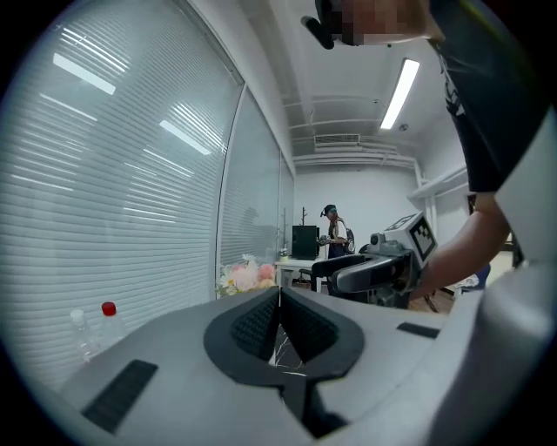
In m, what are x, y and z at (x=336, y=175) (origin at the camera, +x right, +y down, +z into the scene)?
(1.301, -1.061, 2.754)

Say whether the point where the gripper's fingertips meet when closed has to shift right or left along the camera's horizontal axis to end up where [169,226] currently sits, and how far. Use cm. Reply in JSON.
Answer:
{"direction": "left", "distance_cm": 44.9}

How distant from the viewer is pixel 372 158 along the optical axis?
2.275 meters

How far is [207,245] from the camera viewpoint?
63.8 cm

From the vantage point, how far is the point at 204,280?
605 mm

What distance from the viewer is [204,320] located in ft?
0.198

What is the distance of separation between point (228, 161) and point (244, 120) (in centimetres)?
47.4

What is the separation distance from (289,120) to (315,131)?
0.622 m

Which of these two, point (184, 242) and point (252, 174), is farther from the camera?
point (252, 174)

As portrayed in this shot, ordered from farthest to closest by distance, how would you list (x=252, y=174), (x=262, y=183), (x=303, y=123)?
(x=303, y=123), (x=262, y=183), (x=252, y=174)

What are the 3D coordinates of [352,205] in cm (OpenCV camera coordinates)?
(158.9, -36.7, 260.0)

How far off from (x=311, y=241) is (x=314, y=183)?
163.7 centimetres

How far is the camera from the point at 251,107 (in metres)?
0.967

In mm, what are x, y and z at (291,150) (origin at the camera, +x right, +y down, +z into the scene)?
(278, -1551, 2617)

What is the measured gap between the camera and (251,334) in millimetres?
64

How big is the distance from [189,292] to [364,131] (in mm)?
3631

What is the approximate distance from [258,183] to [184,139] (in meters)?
0.752

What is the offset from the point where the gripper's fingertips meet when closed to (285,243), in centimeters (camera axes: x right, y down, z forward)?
(8.7, 28.5, 194.9)

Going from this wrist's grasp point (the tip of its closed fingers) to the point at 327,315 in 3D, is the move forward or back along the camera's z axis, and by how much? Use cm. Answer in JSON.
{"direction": "back", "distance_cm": 4.5}

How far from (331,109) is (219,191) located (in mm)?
2633

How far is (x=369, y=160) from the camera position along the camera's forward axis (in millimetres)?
2298

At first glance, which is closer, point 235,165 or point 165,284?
point 165,284

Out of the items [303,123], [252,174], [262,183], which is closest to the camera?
[252,174]

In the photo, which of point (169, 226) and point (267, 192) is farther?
point (267, 192)

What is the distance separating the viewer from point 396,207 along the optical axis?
92.74 inches

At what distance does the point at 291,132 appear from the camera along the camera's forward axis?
2581 mm

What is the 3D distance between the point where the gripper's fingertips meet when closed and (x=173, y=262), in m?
0.578
